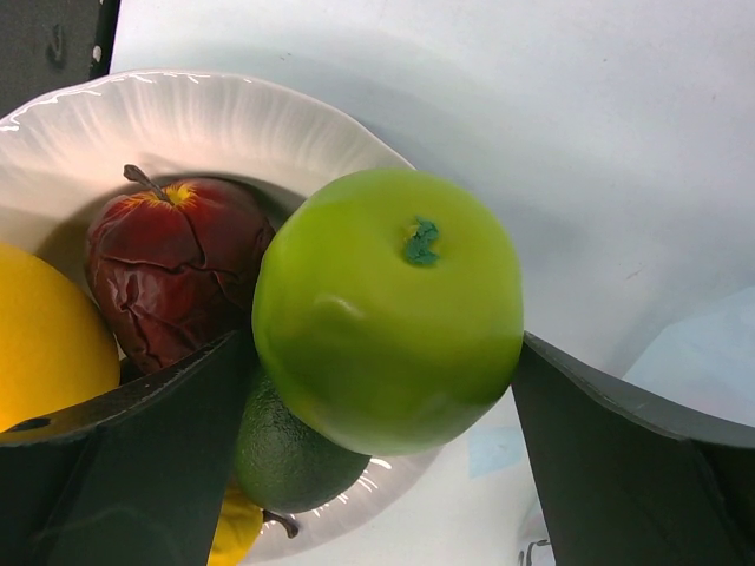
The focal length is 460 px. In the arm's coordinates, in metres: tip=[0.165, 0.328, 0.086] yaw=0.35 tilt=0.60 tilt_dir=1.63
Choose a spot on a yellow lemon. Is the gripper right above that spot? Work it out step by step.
Yellow lemon: pixel (41, 342)
Spot straight below the gripper: (379, 338)
Offset right in the image ≈ -0.093 m
Offset up in the image ≈ 0.011 m
Image right, in the arm's axes = (cos(yaw), sin(yaw)) = (cos(0.35), sin(0.35)) = (0.939, 0.343)
Image up, in the arm's axes = (-sin(yaw), cos(yaw)) = (-0.343, 0.939)
Move = offset right × image right + offset up × image up = -0.093 × (0.939, 0.343) + 0.011 × (-0.343, 0.939) = (-0.091, -0.022) m
Target = tip + move = (0.165, 0.328) + (-0.091, -0.022) = (0.074, 0.306) m
Length of the move = √((-0.091)² + (-0.022)²) = 0.094 m
Lined up (within 0.02 m)? 0.094 ≥ 0.02, so no
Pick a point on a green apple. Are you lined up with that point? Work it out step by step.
Green apple: pixel (391, 307)
Spot straight below the gripper: (379, 338)
Offset right in the image ≈ -0.003 m
Offset up in the image ≈ 0.026 m
Image right, in the arm's axes = (cos(yaw), sin(yaw)) = (cos(0.35), sin(0.35)) = (0.939, 0.343)
Image up, in the arm's axes = (-sin(yaw), cos(yaw)) = (-0.343, 0.939)
Move = offset right × image right + offset up × image up = -0.003 × (0.939, 0.343) + 0.026 × (-0.343, 0.939) = (-0.012, 0.023) m
Target = tip + move = (0.165, 0.328) + (-0.012, 0.023) = (0.153, 0.351) m
Length of the move = √((-0.012)² + 0.023²) = 0.026 m
Lined up (within 0.02 m)? 0.026 ≥ 0.02, so no
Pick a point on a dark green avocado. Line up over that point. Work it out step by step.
Dark green avocado: pixel (290, 453)
Spot straight below the gripper: (379, 338)
Offset right in the image ≈ -0.030 m
Offset up in the image ≈ -0.037 m
Image right, in the arm's axes = (cos(yaw), sin(yaw)) = (cos(0.35), sin(0.35)) = (0.939, 0.343)
Image up, in the arm's axes = (-sin(yaw), cos(yaw)) = (-0.343, 0.939)
Move = offset right × image right + offset up × image up = -0.030 × (0.939, 0.343) + (-0.037) × (-0.343, 0.939) = (-0.015, -0.045) m
Target = tip + move = (0.165, 0.328) + (-0.015, -0.045) = (0.150, 0.283) m
Length of the move = √((-0.015)² + (-0.045)²) = 0.047 m
Lined up to begin with (within 0.02 m)? 0.047 ≥ 0.02, so no
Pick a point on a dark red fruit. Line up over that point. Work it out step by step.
Dark red fruit: pixel (177, 277)
Spot straight below the gripper: (379, 338)
Offset right in the image ≈ -0.058 m
Offset up in the image ≈ 0.025 m
Image right, in the arm's axes = (cos(yaw), sin(yaw)) = (cos(0.35), sin(0.35)) = (0.939, 0.343)
Image up, in the arm's axes = (-sin(yaw), cos(yaw)) = (-0.343, 0.939)
Move = offset right × image right + offset up × image up = -0.058 × (0.939, 0.343) + 0.025 × (-0.343, 0.939) = (-0.063, 0.004) m
Target = tip + move = (0.165, 0.328) + (-0.063, 0.004) = (0.102, 0.332) m
Length of the move = √((-0.063)² + 0.004²) = 0.063 m
Lined up to begin with (within 0.02 m)? 0.063 ≥ 0.02, so no
